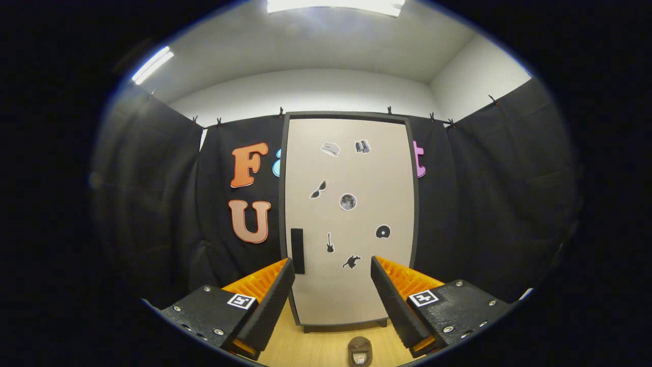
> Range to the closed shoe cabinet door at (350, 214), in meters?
0.417 meters
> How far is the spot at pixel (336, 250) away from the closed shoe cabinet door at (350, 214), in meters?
0.114 meters
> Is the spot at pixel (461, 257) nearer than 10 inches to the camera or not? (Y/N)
N
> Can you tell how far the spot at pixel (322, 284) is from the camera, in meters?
0.395 meters
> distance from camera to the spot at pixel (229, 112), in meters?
1.371 meters
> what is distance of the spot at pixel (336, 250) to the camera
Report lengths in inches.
16.0 inches
